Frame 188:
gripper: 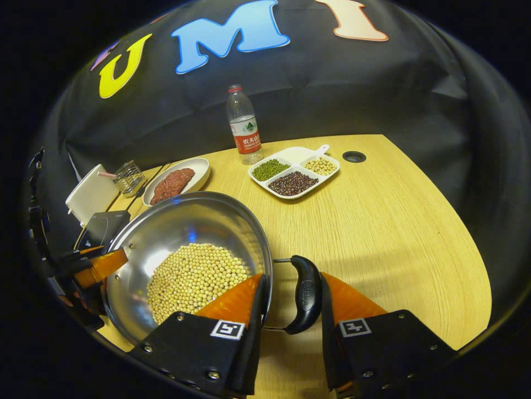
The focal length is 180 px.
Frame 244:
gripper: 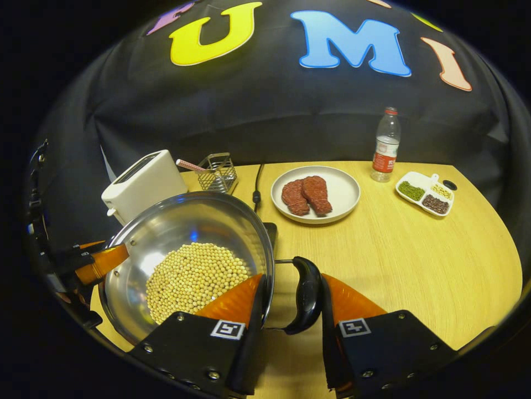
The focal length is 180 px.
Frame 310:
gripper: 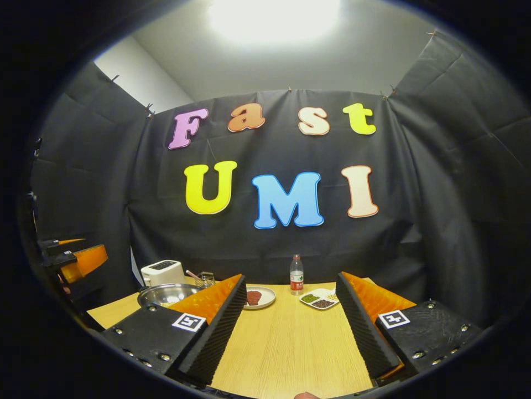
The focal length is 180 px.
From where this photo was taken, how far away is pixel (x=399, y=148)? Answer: About 29.9 inches.
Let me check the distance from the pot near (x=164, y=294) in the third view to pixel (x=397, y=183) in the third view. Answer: About 48.6 inches.
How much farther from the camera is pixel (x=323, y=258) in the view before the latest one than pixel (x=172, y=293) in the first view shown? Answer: 3.7 inches.
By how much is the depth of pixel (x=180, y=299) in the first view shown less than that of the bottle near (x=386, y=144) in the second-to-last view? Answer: 6.4 inches.
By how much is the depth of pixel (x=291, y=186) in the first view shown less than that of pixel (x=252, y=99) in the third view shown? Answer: 28.7 inches.
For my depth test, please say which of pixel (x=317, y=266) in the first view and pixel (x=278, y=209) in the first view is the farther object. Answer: Pixel (x=278, y=209) in the first view.
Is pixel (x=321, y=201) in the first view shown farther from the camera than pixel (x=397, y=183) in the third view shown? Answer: No.
